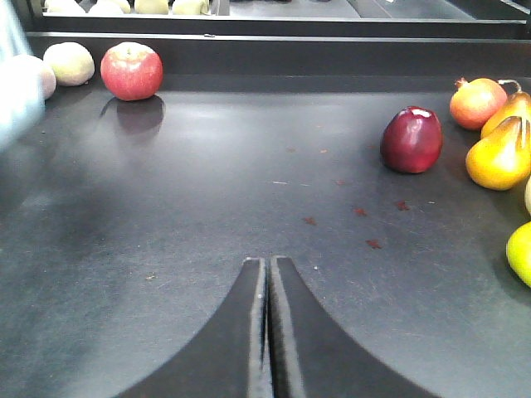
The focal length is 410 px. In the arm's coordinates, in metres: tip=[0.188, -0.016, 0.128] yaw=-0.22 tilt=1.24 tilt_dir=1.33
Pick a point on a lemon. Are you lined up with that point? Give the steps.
Lemon: pixel (518, 244)
Spot straight below the gripper: below the image
Gap right in the image ~ 0.266 m
Gap up in the image ~ 0.200 m
Image right, in the arm's axes = (cos(yaw), sin(yaw)) = (cos(-0.22), sin(-0.22)) = (0.976, -0.218)
Image up, in the arm's axes = (-sin(yaw), cos(yaw)) = (0.218, 0.976)
Move = gap right * image right + gap up * image up = 0.266 * (0.976, -0.218) + 0.200 * (0.218, 0.976) = (0.303, 0.137) m
Target = tip + move = (0.188, -0.016) + (0.303, 0.137) = (0.491, 0.121) m
Length of the move = sqrt(0.303**2 + 0.137**2) = 0.333 m
Lined up (within 0.02 m)? 0.333 >= 0.02, so no
